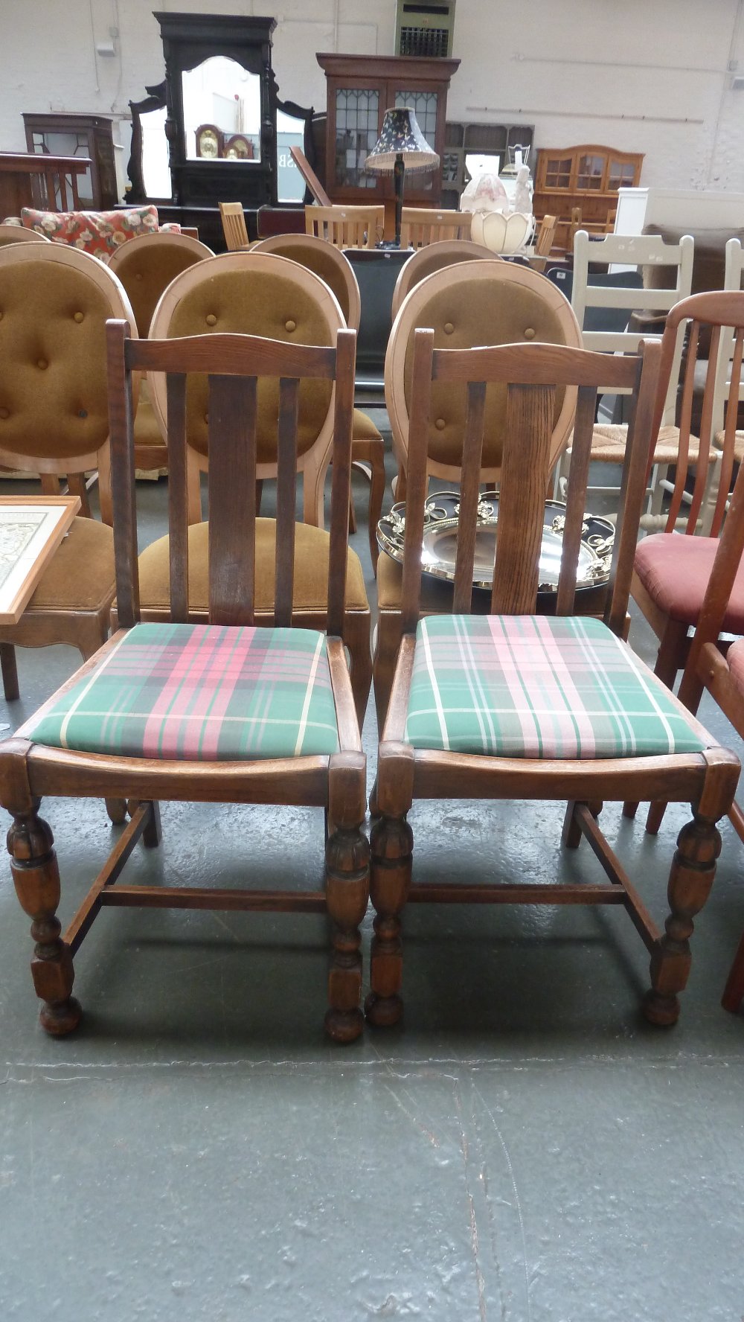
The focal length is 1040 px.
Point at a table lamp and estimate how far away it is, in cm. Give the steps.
Location: (401, 155)
Edge pixels: (394, 246), (403, 106)
Span in pixels = √((403 - 394)² + (246 - 106)²) = 140 px
True span ≈ 51.6 cm
Depth = focal length · true span / span in pixels = 1040 · 51.6 / 140 = 383.3 cm
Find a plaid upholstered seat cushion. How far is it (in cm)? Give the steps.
Location: (201, 696)
Edge pixels: (32, 725), (330, 688)
Span in pixels = √((330 - 32)² + (725 - 688)²) = 300 px
True span ≈ 39.0 cm
Depth = focal length · true span / span in pixels = 1040 · 39.0 / 300 = 135.2 cm
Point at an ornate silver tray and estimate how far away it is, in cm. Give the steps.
Location: (485, 543)
Edge pixels: (377, 529), (609, 553)
Span in pixels = √((609 - 377)² + (553 - 529)²) = 233 px
True span ≈ 39.4 cm
Depth = focal length · true span / span in pixels = 1040 · 39.4 / 233 = 175.9 cm
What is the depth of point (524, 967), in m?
1.526
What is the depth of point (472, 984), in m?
1.499
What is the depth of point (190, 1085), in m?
1.365
